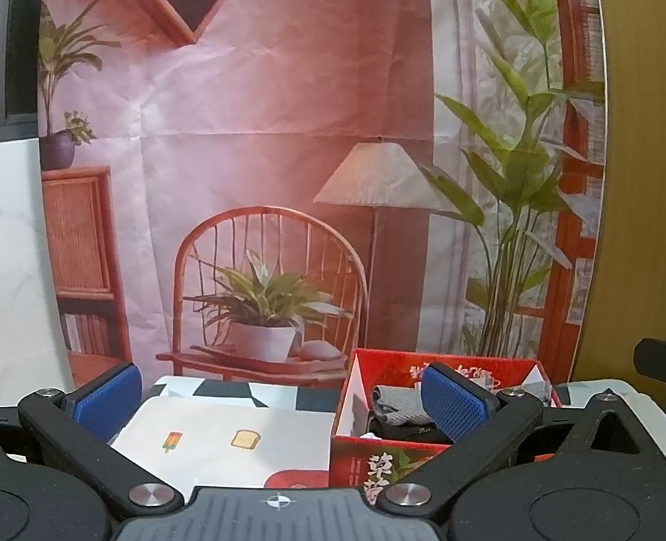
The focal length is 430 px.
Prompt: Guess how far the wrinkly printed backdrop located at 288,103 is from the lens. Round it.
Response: Approximately 78 cm

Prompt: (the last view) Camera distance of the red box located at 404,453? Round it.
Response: Approximately 47 cm

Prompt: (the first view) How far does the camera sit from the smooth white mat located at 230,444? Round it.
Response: Approximately 63 cm

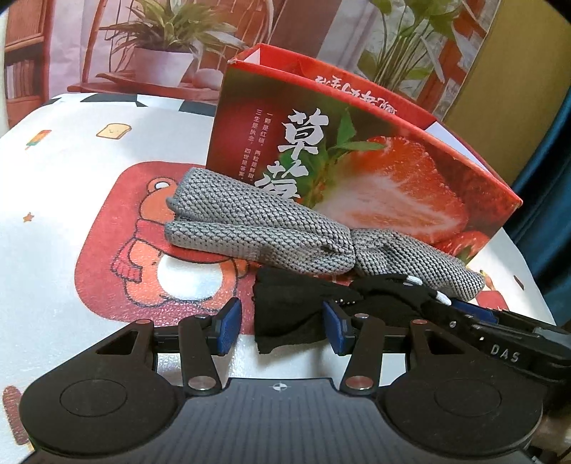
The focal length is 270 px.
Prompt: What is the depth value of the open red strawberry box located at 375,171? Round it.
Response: Approximately 19 cm

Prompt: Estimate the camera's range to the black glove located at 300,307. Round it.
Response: Approximately 16 cm

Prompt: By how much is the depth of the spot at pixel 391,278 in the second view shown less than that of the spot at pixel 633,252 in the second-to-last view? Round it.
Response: 58 cm

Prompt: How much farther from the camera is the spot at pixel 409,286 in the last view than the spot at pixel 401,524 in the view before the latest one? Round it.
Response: 13 cm

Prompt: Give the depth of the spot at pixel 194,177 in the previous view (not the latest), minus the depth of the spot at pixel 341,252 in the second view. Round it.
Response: 62 cm

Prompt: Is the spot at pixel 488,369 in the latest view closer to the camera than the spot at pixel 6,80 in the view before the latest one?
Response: Yes

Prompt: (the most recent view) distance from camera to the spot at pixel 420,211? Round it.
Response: Approximately 21 cm

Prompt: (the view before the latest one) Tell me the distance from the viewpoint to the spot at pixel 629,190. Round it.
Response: Approximately 76 cm

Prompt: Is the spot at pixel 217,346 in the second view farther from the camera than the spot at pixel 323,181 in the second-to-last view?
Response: No

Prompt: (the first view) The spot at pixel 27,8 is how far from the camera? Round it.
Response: Approximately 90 cm

